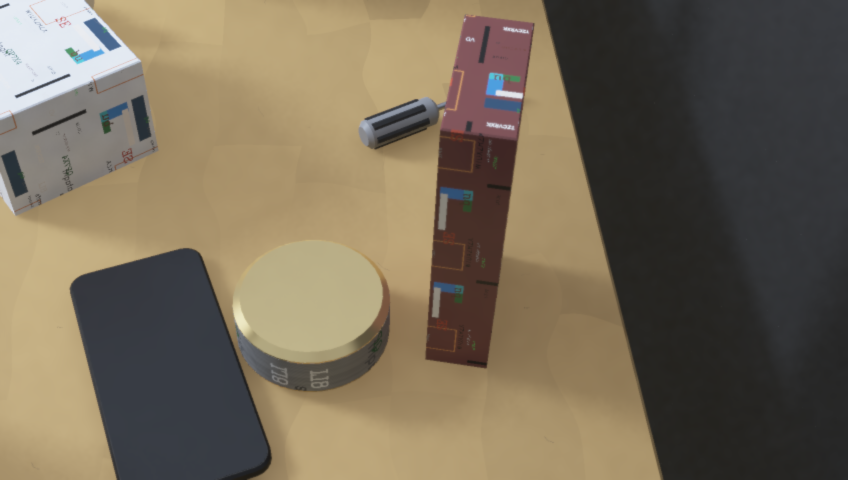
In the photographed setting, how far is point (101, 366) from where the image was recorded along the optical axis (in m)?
0.597

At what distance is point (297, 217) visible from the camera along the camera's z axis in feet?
2.249

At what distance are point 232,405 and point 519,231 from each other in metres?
0.209

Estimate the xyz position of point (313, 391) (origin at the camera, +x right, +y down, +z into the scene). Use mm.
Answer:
(-59, 81, 596)

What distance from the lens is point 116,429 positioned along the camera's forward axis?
0.572m

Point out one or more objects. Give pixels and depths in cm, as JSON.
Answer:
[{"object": "phone", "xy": [167, 372], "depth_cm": 59.6}, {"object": "screwdriver", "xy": [399, 122], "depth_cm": 72.0}]

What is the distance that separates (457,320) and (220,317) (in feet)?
0.446

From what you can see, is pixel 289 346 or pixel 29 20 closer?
pixel 289 346

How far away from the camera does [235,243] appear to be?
0.670 m

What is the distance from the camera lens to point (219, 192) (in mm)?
697

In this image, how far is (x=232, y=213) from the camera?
0.686m

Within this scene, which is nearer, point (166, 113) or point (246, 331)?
point (246, 331)

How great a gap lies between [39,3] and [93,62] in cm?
7.1

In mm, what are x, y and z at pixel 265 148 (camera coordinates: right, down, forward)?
(-103, -60, 725)

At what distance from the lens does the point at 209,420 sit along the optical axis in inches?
22.74

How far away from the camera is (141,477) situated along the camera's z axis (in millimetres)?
554

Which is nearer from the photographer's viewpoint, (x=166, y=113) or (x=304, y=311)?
(x=304, y=311)

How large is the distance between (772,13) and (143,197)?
404mm
